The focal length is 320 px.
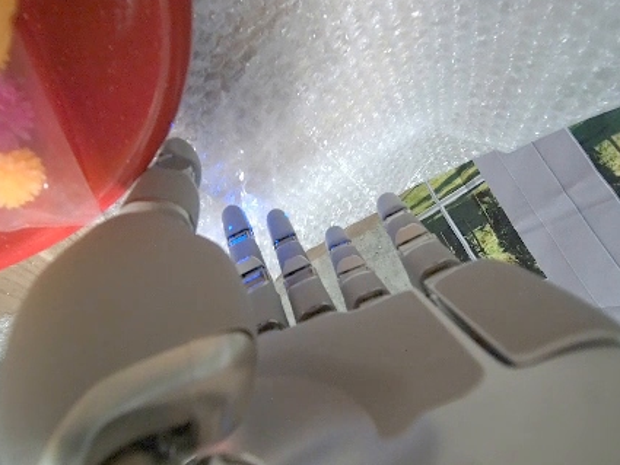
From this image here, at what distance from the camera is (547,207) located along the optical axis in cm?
55.6

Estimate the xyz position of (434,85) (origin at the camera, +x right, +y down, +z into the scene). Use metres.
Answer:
(0.090, -0.101, 0.251)

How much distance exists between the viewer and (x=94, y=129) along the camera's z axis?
0.101 m

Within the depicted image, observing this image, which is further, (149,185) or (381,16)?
(381,16)

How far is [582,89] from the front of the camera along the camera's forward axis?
199 millimetres

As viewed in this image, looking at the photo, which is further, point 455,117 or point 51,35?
point 455,117

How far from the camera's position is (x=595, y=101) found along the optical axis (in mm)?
204

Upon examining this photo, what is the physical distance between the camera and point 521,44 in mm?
193

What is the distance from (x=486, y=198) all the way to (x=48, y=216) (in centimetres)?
68.2

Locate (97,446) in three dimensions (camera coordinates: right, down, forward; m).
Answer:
(-0.027, 0.025, 0.039)

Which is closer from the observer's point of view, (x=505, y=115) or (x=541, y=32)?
(x=541, y=32)

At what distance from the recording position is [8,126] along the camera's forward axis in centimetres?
8.3

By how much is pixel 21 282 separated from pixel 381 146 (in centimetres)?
29.6

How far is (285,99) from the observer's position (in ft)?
0.623

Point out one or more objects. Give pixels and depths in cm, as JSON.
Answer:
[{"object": "red bowl", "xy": [110, 77], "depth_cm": 9.2}]

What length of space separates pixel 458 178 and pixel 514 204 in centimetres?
11.0

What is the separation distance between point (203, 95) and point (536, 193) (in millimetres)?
575

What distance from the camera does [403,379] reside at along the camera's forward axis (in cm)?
6.2
